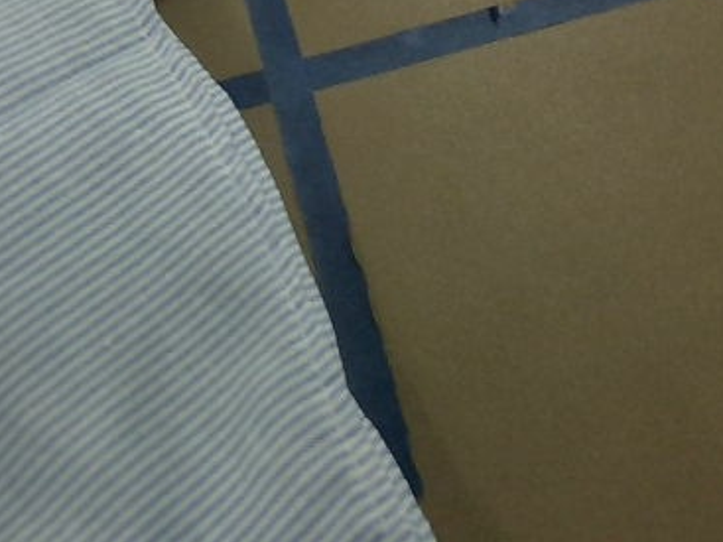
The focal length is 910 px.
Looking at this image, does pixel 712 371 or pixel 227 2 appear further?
pixel 227 2

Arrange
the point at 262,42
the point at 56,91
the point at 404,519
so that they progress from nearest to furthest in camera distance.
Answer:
the point at 404,519 < the point at 56,91 < the point at 262,42

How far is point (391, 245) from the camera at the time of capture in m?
0.191

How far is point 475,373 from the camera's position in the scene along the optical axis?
181 mm

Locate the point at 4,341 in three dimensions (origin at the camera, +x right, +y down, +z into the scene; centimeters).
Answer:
(-6.8, 1.4, 17.3)

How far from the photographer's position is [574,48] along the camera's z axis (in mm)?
207

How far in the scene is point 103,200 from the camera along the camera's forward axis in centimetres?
18.0

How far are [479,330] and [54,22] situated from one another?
0.370 ft

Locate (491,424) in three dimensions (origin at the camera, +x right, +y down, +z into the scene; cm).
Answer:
(2.4, 2.9, 17.7)

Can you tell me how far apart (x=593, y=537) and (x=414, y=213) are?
0.070 metres

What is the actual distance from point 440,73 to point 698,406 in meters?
0.088

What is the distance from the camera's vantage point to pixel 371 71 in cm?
21.0

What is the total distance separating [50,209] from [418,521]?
0.302 ft

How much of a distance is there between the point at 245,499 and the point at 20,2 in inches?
4.67

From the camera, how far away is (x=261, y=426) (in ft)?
0.563

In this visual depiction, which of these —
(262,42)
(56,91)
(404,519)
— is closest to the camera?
(404,519)

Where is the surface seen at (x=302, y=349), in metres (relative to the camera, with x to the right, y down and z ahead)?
(-0.011, 0.015, 0.176)

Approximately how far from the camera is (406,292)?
0.187m

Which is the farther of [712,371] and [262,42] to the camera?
[262,42]

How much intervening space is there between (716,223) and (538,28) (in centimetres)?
6.0

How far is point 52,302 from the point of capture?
6.90 inches

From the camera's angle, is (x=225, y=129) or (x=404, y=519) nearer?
(x=404, y=519)

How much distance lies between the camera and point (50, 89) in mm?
186
